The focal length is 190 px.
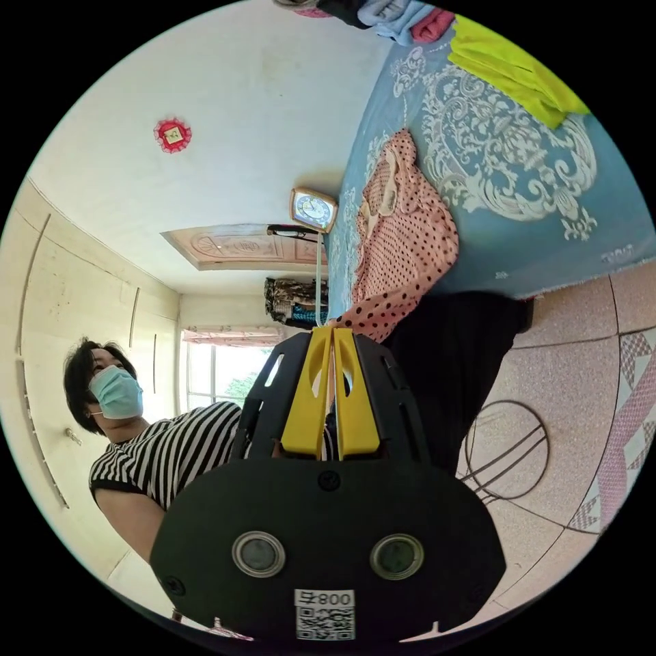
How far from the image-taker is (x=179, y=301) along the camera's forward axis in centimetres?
265.1

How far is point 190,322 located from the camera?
2.680m

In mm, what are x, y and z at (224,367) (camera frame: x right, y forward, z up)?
(-1737, 2880, -566)

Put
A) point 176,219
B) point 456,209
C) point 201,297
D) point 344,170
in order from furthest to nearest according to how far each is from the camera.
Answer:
1. point 201,297
2. point 176,219
3. point 344,170
4. point 456,209

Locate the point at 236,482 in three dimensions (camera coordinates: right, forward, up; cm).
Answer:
(-2.7, 4.1, -4.3)

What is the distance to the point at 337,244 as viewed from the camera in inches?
39.85

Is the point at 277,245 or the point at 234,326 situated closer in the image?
the point at 277,245

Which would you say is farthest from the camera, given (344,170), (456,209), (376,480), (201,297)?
(201,297)

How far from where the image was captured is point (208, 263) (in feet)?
6.360

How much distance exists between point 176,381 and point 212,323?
4.079 ft

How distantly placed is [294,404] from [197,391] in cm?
369.0

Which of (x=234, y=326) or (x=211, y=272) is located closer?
(x=211, y=272)

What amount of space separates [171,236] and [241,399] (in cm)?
260.3

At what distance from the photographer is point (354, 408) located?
0.234ft

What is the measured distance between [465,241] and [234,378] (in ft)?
10.948

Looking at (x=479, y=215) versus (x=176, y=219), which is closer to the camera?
(x=479, y=215)

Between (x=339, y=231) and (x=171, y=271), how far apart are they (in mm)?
2291

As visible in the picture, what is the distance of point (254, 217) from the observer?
1.185 m

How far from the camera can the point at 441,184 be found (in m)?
0.209

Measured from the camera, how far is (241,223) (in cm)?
122.7

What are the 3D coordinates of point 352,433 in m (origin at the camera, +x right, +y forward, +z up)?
(0.008, 0.063, -0.036)

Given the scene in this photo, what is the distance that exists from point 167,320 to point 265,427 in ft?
11.193

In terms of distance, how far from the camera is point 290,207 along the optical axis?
106.3 centimetres
